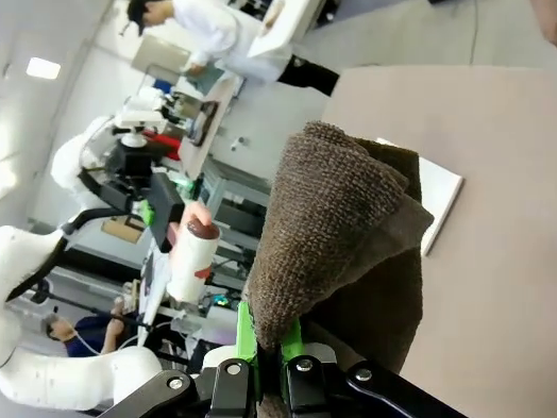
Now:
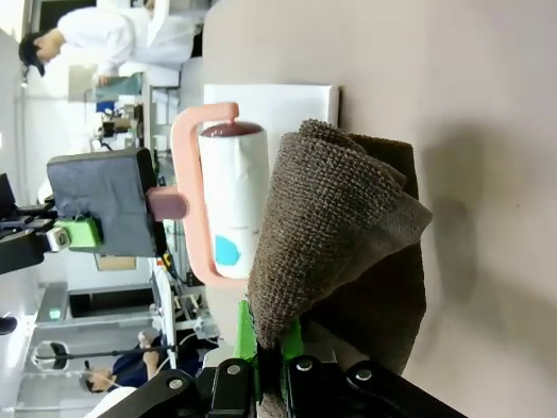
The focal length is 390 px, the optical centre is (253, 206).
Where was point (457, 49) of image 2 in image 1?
[544, 190]
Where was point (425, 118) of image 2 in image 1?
[513, 218]
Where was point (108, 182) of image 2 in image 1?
hidden
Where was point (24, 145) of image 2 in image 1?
[75, 87]
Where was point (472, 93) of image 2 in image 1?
[544, 215]
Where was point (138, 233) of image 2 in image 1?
hidden
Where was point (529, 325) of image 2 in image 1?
[537, 337]
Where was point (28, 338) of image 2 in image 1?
[0, 262]
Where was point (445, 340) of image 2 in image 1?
[485, 342]
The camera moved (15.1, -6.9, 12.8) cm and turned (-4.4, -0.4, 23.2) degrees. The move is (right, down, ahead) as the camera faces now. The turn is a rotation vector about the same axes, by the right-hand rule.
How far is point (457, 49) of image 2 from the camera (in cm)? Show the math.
In image 1: (544, 190)
Lens distortion: too large to triangulate
Estimated depth ≈ 17.7 cm
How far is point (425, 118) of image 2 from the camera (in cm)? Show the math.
In image 1: (513, 218)
Lens distortion: too large to triangulate
Estimated depth ≈ 20.8 cm
